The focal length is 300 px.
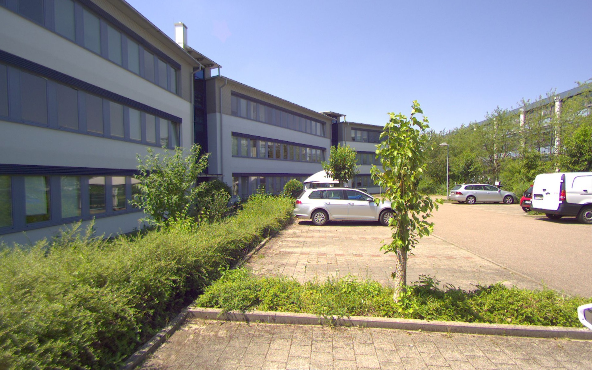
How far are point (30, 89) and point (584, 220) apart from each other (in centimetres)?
1998

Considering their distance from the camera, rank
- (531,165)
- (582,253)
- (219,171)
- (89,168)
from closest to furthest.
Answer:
(582,253), (89,168), (219,171), (531,165)

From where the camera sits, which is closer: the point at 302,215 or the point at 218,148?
the point at 302,215

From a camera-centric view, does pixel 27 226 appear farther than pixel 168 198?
Yes

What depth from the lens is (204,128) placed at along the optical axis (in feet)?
77.5

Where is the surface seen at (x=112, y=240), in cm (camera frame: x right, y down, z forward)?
(-713, 197, 1165)

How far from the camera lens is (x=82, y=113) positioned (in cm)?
1203

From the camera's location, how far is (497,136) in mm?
30571

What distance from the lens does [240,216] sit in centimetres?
1015

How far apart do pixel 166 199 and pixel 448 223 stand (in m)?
9.70

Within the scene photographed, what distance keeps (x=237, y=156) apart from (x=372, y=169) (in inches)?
881

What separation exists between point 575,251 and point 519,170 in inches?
854

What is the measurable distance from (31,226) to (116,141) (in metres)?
5.00

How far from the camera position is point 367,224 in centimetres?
1146

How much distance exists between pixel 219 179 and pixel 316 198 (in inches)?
374

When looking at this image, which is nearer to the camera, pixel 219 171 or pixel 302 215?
pixel 302 215

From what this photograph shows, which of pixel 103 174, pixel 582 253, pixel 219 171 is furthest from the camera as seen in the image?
pixel 219 171

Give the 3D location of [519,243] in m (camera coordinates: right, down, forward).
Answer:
(5.59, 1.36, 7.66)

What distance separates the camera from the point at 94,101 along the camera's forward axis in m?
12.7

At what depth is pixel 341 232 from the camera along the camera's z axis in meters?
9.45

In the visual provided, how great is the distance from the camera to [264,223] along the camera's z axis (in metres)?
8.97

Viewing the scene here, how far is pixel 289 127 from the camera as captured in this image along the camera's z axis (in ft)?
105

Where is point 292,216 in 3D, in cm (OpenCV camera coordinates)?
(-28, 128, 1365)
